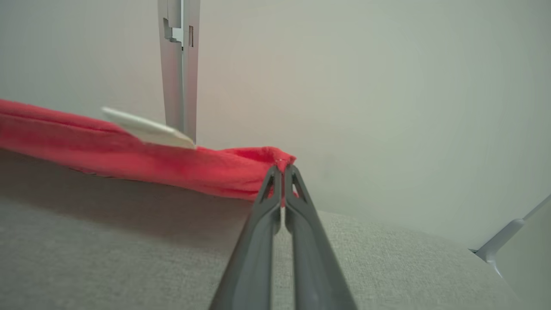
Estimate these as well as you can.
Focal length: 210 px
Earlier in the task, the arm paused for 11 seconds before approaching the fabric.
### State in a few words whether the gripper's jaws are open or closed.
Closed at the tips

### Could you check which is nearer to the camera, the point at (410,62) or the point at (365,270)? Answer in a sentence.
For the point at (410,62) versus the point at (365,270), closer to the camera is the point at (365,270).

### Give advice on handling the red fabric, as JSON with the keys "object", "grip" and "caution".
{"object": "red fabric", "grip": "pinch firmly at an edge or fold", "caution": "move slowly so the pale flat object by it is not knocked or dragged"}

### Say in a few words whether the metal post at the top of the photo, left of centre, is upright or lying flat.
Upright

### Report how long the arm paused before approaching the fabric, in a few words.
11 seconds

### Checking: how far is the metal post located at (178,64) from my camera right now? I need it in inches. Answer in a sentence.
From the viewpoint of this photo, the metal post located at (178,64) is 17.2 inches away.

